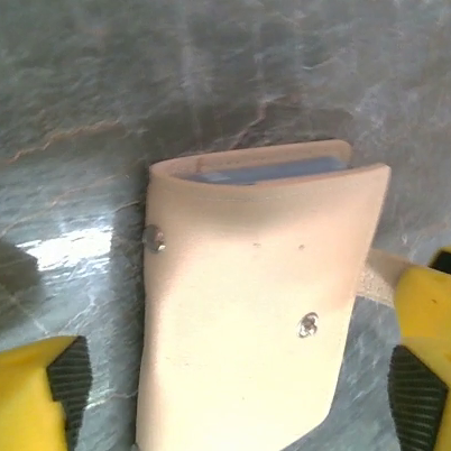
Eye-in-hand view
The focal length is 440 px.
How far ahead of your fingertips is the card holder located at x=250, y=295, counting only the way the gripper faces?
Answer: 2.6 centimetres
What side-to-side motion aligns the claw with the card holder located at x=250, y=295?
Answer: 0.3 centimetres to the right
